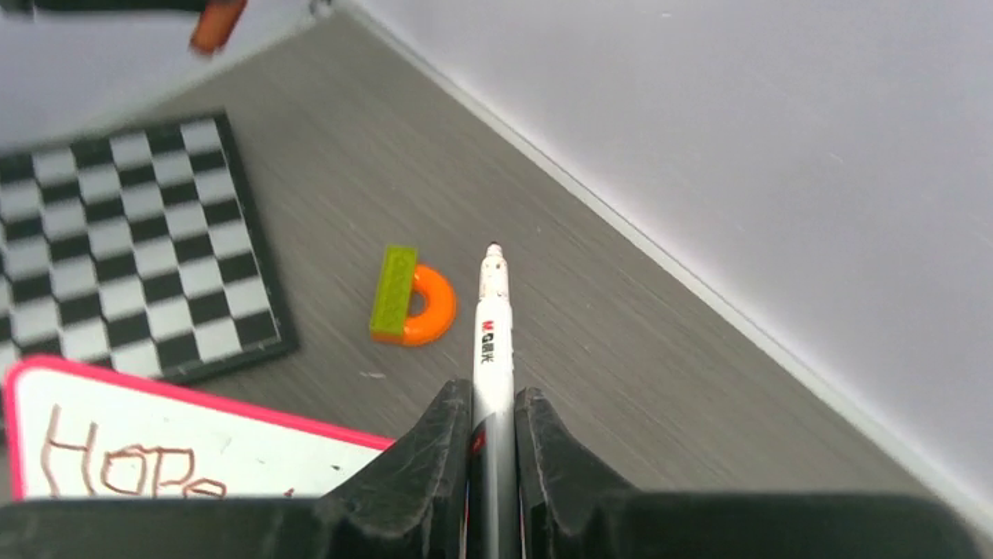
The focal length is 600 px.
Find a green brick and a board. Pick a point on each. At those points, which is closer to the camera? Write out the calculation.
Green brick: pixel (394, 291), depth ≈ 60.1 cm
Board: pixel (117, 435), depth ≈ 33.5 cm
Compare the depths: 33.5 < 60.1
Closer: board
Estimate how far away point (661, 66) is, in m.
0.575
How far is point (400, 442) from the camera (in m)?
0.104
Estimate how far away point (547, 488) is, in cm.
8.3
